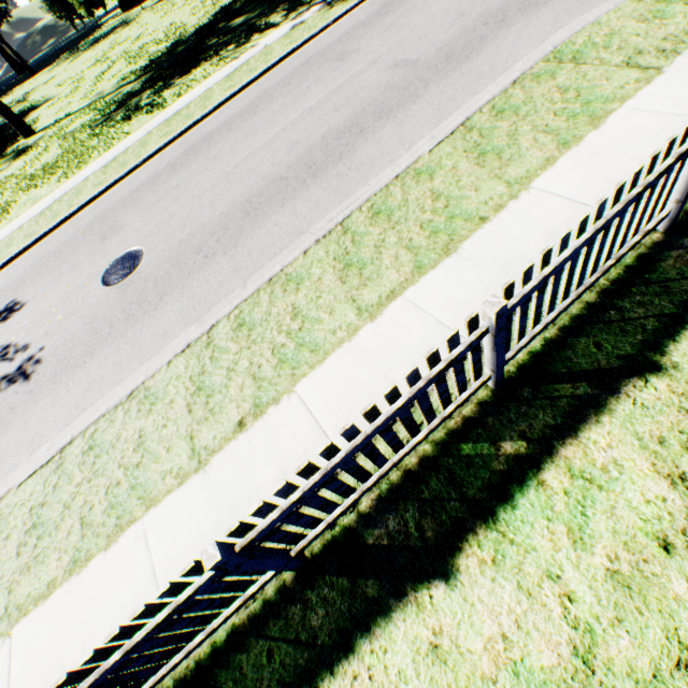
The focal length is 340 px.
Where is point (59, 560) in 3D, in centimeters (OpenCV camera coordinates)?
(-332, 253, 401)

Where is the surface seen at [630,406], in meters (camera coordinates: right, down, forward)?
(2.43, 0.53, 2.92)

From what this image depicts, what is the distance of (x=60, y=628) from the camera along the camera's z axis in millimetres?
3574

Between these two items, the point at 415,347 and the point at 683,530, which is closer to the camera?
the point at 683,530

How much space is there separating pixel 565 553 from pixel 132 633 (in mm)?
3077

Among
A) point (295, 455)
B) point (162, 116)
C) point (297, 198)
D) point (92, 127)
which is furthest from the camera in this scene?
point (92, 127)

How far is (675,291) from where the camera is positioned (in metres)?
3.27

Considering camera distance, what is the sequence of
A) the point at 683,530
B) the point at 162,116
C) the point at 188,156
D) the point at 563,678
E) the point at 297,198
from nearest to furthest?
the point at 563,678 → the point at 683,530 → the point at 297,198 → the point at 188,156 → the point at 162,116

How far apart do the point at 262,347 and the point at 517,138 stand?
4.81m

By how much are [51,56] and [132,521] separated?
9148cm

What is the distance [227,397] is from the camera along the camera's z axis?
14.5ft

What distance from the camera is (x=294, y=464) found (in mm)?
3613

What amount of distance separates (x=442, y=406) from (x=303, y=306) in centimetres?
249

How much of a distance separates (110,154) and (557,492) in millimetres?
16365

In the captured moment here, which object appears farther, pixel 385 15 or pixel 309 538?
pixel 385 15

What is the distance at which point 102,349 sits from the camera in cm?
621

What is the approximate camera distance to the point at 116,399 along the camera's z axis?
5176mm

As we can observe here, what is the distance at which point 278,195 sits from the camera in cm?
688

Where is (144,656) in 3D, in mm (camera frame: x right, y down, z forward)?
(-1484, 2324, 2561)

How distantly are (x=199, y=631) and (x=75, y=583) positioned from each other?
1996 mm

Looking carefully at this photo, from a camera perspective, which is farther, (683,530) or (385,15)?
(385,15)

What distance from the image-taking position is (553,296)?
3.06 m

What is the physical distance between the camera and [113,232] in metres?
8.85
